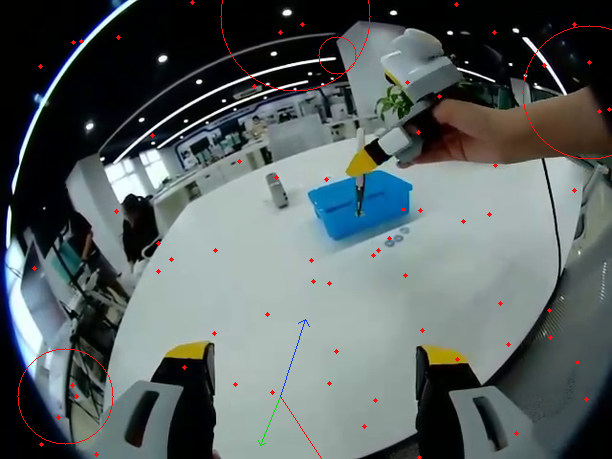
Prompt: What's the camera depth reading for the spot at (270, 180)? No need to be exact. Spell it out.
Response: Forty-nine centimetres.

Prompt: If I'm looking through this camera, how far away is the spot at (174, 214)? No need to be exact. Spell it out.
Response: Two hundred sixty-one centimetres.

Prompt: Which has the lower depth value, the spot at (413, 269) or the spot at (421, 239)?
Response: The spot at (413, 269).

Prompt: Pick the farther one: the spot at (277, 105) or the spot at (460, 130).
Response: The spot at (277, 105).

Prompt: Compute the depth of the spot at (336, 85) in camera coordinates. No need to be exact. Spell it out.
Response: Four hundred four centimetres.

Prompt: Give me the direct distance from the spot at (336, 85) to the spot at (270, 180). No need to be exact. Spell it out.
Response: Five hundred forty-one centimetres.

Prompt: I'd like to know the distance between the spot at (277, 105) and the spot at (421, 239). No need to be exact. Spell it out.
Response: Five hundred forty centimetres.

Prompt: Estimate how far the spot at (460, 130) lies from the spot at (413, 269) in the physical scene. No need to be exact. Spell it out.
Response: Eighteen centimetres.

